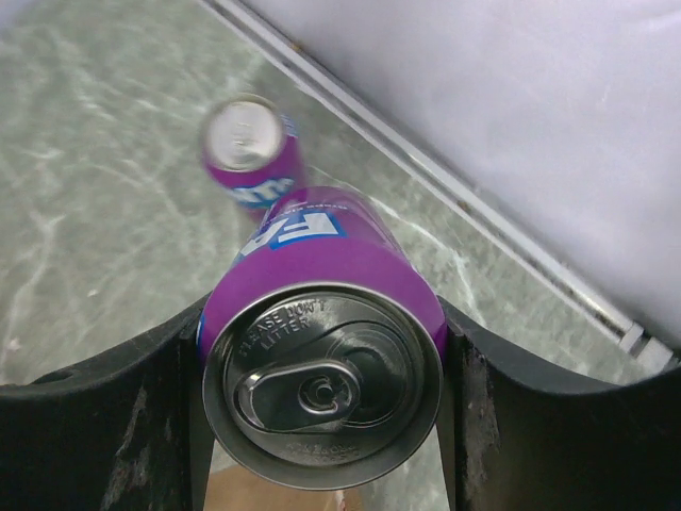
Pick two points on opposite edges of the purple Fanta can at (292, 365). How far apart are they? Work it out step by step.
True span ≈ 6.0 cm
Opposite edges: (211, 424), (419, 275)
Span in the image = √((419 - 211)² + (424 - 275)²) = 256 px
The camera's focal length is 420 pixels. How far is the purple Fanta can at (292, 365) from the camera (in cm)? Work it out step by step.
Distance = focal length × true span / span in the image = 420 × 6.0 / 256 = 9.8 cm
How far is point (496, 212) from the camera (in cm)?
38.8
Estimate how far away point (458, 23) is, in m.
0.265
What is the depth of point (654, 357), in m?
0.354
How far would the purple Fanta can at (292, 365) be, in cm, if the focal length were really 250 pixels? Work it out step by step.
Distance = focal length × true span / span in the image = 250 × 6.0 / 256 = 5.9 cm
